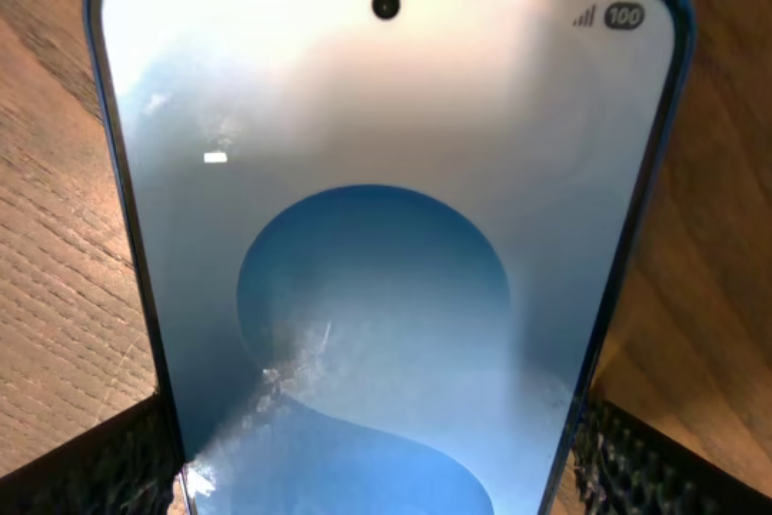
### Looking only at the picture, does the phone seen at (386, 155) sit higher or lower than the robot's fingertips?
Higher.

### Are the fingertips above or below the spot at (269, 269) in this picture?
Below.

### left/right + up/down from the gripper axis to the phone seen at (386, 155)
Right: 2 mm, up: 56 mm.

